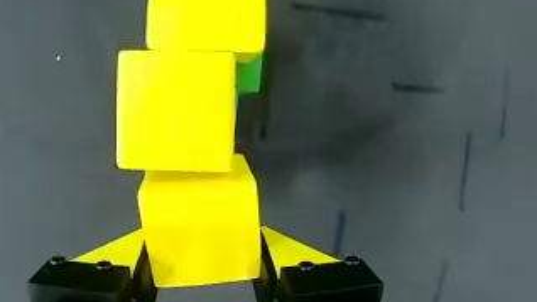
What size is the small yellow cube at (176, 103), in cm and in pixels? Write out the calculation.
Real span ≈ 3.0 cm
Endpoints: (176, 53), (176, 171)
Apparent span = 171 - 53 = 118 px
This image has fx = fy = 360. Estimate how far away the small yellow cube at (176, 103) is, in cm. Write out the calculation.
Distance = focal length × real span / apparent span = 360 × 3.0 / 118 = 9.2 cm
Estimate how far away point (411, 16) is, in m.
0.177
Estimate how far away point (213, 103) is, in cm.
8.8
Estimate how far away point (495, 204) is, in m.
0.179
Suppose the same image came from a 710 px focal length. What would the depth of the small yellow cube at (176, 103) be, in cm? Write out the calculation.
Distance = focal length × real span / apparent span = 710 × 3.0 / 118 = 18.1 cm
